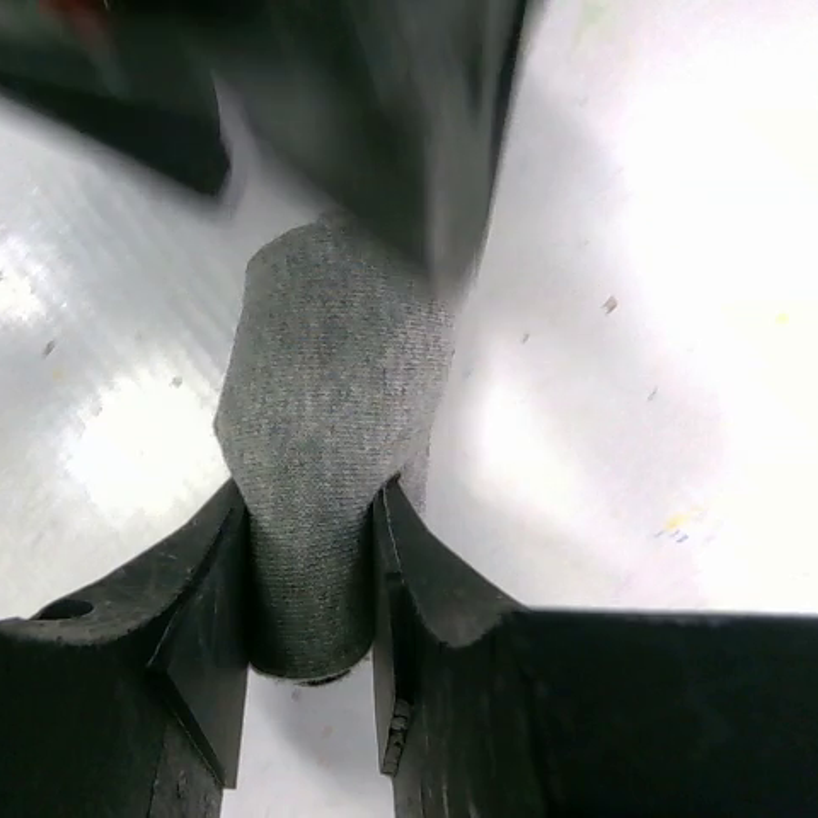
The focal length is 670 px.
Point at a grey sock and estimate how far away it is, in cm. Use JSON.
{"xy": [338, 367], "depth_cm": 12.2}
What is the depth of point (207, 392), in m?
0.170
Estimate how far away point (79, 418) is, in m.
0.171
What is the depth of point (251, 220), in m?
0.170
